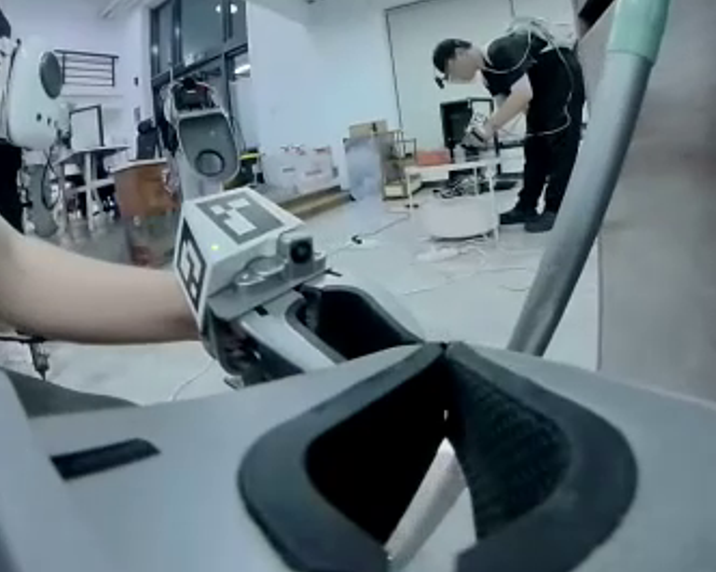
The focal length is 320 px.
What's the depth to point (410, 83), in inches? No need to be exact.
About 152 inches

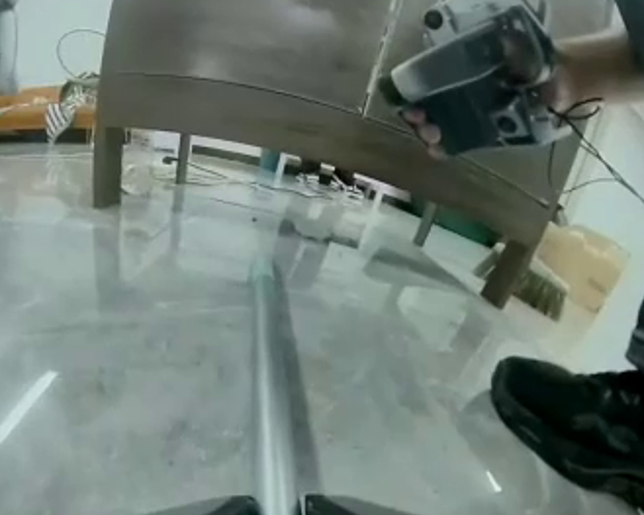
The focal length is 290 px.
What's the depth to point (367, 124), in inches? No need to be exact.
About 18 inches

